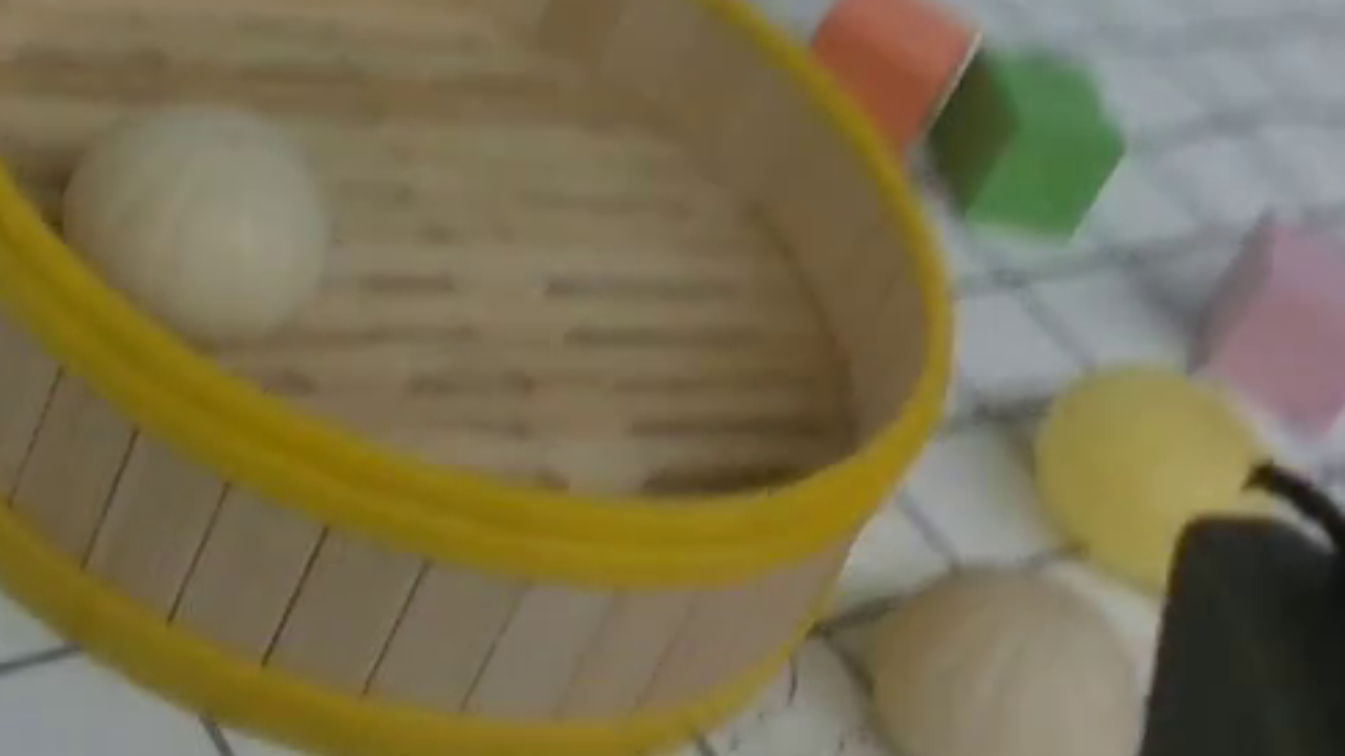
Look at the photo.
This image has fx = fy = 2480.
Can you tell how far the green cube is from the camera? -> 25.3 inches
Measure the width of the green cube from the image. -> 1.8 inches
